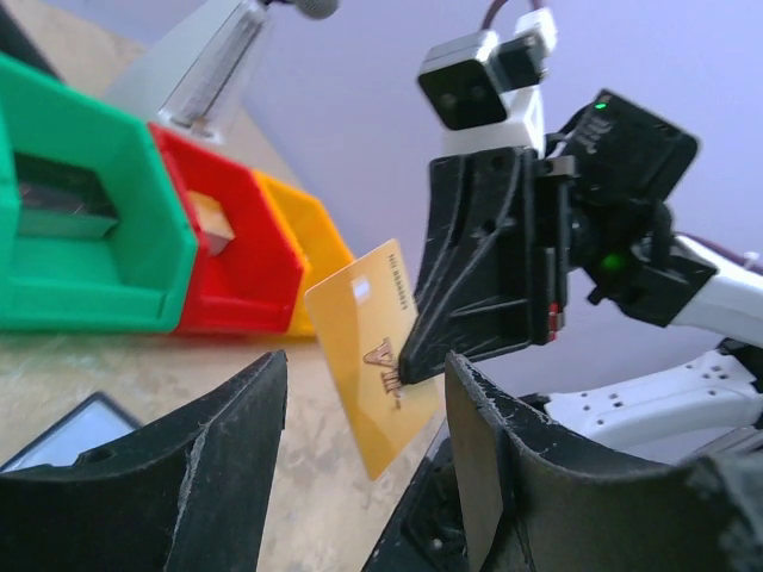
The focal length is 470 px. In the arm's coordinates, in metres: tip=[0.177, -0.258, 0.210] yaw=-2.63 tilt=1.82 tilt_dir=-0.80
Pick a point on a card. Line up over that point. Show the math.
Card: at (361, 309)
Where the gripper would land: below the image
Gap right in the image ~ -0.002 m
Gap up in the image ~ 0.035 m
Image right, in the arm's axes = (cos(yaw), sin(yaw)) = (cos(-2.63), sin(-2.63)) = (-0.872, -0.490)
Image up, in the arm's axes = (-sin(yaw), cos(yaw)) = (0.490, -0.872)
Move = gap right * image right + gap up * image up = -0.002 * (-0.872, -0.490) + 0.035 * (0.490, -0.872) = (0.019, -0.030) m
Goal = tip + move = (0.177, -0.258) + (0.019, -0.030) = (0.196, -0.288) m
Length of the move = sqrt(0.019**2 + (-0.030)**2) = 0.036 m
Lined up before the move (within 0.02 m)? 0.036 >= 0.02, so no
